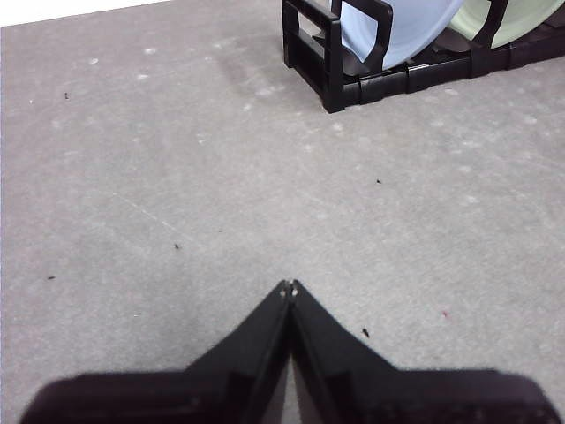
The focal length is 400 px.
Question: Which lies at a shorter distance from the camera: pixel column 40, row 140 or pixel column 318, row 193? Tell me briefly.
Answer: Pixel column 318, row 193 is closer to the camera.

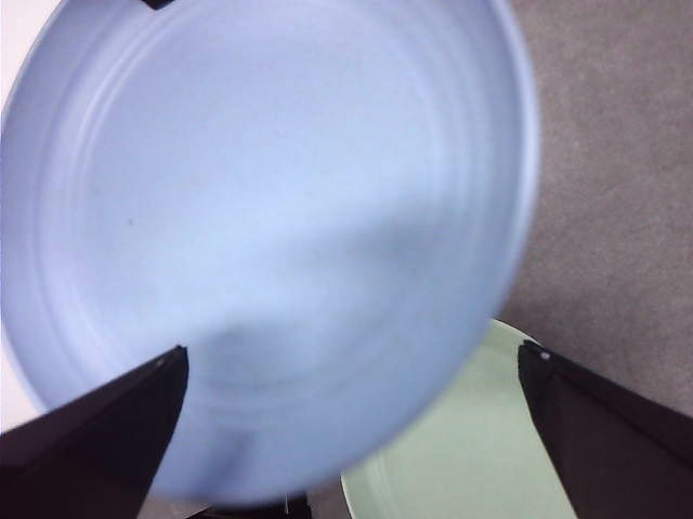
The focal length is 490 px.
Question: Which lies at a shorter distance from the camera: pixel column 65, row 477 or pixel column 87, row 372? Tell me briefly.
Answer: Pixel column 65, row 477 is closer to the camera.

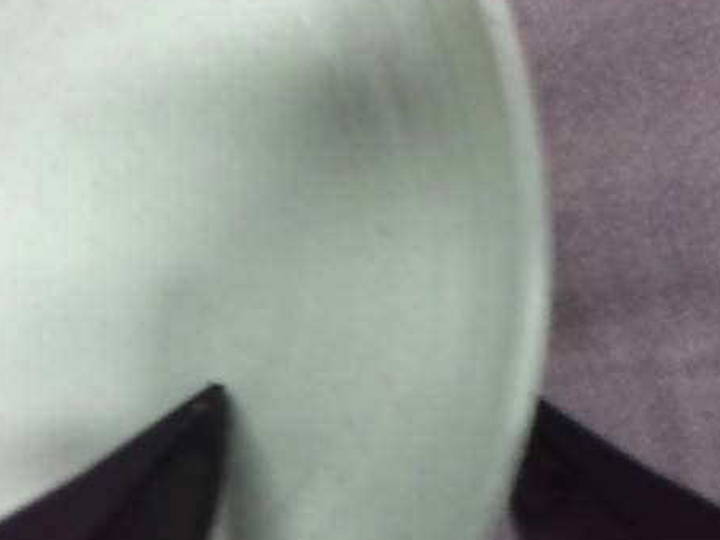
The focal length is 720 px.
Question: Which lies at a shorter distance from the camera: pixel column 24, row 532 or pixel column 168, row 300? Tell me briefly.
Answer: Pixel column 24, row 532 is closer to the camera.

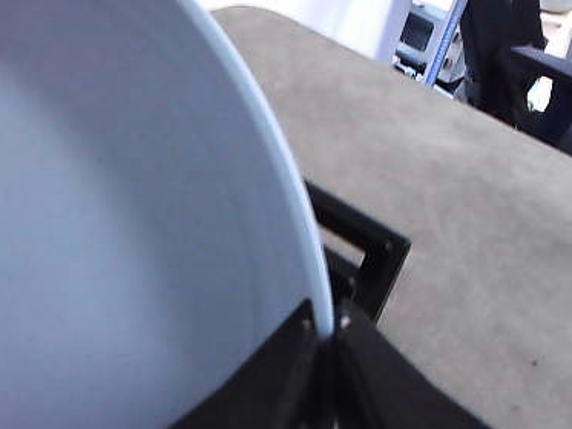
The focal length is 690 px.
Question: Which lies at a shorter distance from the camera: pixel column 445, row 261 or pixel column 511, row 81? Tell me briefly.
Answer: Pixel column 445, row 261 is closer to the camera.

